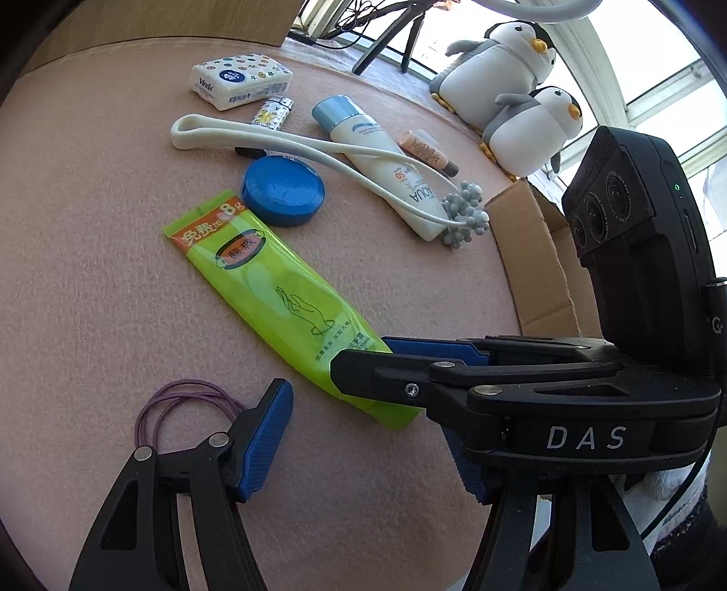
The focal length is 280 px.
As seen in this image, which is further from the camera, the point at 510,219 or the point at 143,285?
the point at 510,219

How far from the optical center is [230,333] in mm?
118

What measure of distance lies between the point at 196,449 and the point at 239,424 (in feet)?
0.062

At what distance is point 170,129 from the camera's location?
0.415 feet

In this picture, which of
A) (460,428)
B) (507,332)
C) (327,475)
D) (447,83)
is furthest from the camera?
(447,83)

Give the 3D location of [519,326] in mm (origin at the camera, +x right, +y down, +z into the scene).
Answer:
(157, 16, 253)

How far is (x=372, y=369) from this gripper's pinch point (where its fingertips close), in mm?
30

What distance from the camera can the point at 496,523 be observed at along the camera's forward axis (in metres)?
0.045

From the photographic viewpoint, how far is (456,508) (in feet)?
0.479

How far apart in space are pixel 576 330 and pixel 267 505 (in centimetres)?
25.7

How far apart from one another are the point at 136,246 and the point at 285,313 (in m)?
0.087

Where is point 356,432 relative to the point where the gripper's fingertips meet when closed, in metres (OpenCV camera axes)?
(-0.004, 0.028, 0.003)

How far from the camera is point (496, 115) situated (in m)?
0.384

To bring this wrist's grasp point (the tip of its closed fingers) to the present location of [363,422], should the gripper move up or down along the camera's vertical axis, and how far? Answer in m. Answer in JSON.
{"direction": "down", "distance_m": 0.023}

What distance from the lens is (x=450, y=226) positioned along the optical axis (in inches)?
7.68

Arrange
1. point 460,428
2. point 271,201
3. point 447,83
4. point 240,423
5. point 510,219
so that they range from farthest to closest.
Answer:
1. point 447,83
2. point 510,219
3. point 271,201
4. point 240,423
5. point 460,428

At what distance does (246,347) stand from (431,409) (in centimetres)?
8.6

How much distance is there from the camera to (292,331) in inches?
4.76

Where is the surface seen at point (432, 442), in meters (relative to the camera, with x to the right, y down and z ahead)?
(0.042, 0.081, 0.155)

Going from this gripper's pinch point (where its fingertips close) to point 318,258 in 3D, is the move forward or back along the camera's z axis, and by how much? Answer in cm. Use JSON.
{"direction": "forward", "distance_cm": 2.6}

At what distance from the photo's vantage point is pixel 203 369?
106 millimetres

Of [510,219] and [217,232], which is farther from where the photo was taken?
[510,219]

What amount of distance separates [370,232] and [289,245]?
61 millimetres

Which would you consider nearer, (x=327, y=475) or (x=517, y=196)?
(x=327, y=475)

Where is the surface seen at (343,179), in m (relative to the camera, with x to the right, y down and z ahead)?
(-0.016, -0.096, 0.190)

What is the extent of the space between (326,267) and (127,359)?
0.383 feet

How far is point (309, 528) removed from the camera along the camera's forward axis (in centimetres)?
10.2
